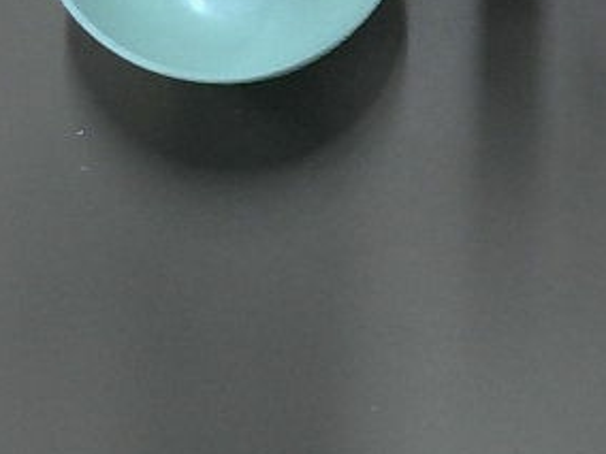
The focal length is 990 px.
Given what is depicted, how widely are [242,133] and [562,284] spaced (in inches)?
5.44

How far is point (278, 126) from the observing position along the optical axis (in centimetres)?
39.1

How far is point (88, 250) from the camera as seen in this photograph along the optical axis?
395 mm

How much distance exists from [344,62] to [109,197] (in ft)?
0.351

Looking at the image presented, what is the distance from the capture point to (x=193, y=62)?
0.367m

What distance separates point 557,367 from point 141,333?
16.2 cm

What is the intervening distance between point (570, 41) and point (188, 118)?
0.501 feet

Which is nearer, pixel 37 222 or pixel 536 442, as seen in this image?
pixel 536 442

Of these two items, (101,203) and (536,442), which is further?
(101,203)

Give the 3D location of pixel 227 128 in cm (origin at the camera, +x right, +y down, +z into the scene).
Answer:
(-3.0, -3.9, 39.3)

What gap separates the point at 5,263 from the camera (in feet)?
1.304

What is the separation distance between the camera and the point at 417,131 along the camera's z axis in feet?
1.264

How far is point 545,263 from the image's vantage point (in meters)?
0.376

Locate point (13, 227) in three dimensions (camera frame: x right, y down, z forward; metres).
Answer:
(-0.114, 0.000, 0.398)

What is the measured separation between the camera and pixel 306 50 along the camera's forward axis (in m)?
0.368

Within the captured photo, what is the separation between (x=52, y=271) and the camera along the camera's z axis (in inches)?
15.56

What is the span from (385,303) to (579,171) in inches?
3.58

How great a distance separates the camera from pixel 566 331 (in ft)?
1.223

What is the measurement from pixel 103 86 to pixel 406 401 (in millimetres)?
173

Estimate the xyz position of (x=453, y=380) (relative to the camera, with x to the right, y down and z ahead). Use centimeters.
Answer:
(5.8, 5.9, 37.6)
